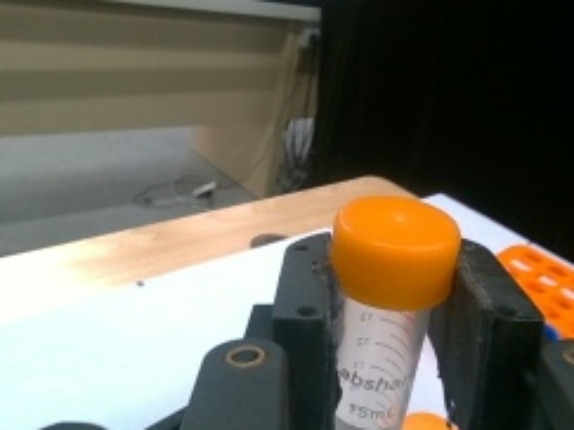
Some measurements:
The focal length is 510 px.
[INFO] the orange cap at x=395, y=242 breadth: 2.3 centimetres
